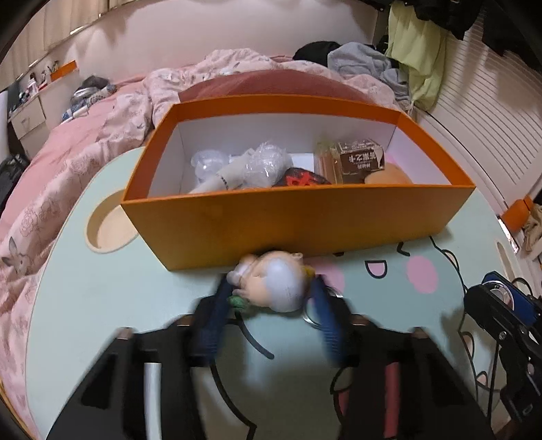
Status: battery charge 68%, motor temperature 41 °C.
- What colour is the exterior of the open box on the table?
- Orange
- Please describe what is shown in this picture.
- Black gripper fingers are positioned near a small pale object on a light green table with pink dots and dark curved lines, in front of an open orange box of assorted items, with floral-patterned bedding in the background.
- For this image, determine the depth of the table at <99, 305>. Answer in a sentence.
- It's 10.3 cm away.
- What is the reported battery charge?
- 68%
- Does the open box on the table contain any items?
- Yes, there are several items inside the box.
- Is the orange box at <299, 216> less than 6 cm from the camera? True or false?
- false
